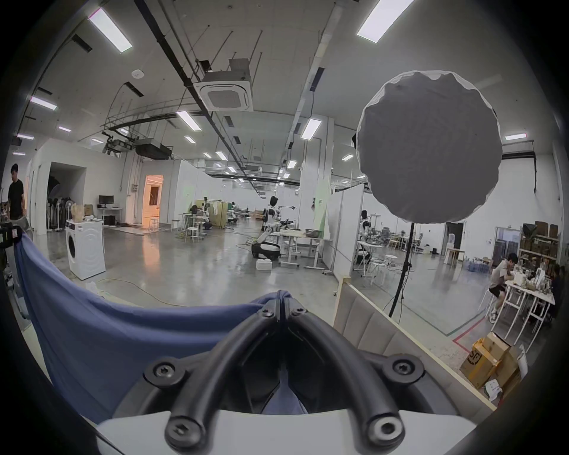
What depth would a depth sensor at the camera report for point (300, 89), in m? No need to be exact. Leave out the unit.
4.1
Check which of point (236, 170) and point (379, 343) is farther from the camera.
point (236, 170)
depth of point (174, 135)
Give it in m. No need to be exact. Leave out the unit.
5.7
